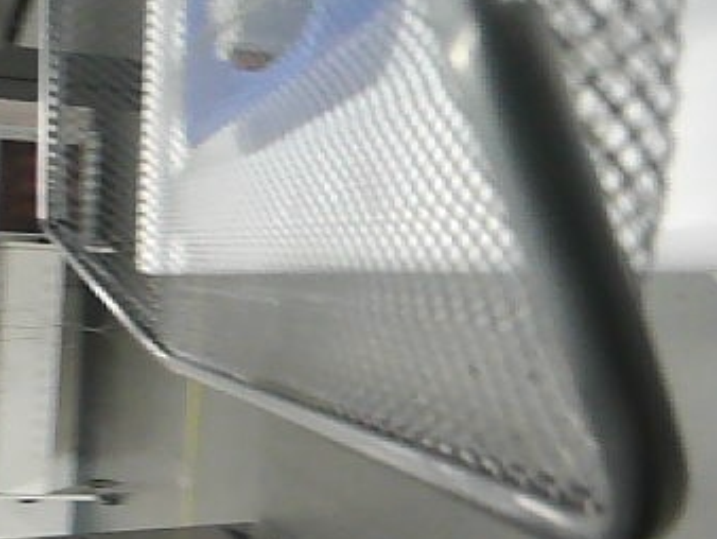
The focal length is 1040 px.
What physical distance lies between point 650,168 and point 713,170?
0.021m

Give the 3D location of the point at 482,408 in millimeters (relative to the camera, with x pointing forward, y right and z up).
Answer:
(139, 17, -19)

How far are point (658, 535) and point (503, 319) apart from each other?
3.56 inches

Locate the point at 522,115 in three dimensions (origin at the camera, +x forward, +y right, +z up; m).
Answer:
(0.070, 0.011, 0.010)

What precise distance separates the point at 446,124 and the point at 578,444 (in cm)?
20.7

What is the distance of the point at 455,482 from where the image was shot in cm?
12.0

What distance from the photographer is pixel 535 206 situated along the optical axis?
0.233ft

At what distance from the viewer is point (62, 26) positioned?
0.388 meters

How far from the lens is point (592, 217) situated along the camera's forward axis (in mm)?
71

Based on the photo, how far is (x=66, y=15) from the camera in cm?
38.9

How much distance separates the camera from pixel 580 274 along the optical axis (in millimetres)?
72

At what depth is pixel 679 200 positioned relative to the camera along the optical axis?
0.240m

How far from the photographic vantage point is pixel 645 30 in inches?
9.73

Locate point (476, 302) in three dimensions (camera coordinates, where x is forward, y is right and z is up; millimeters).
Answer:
(221, 25, -7)

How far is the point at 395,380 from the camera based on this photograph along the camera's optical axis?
0.202 metres
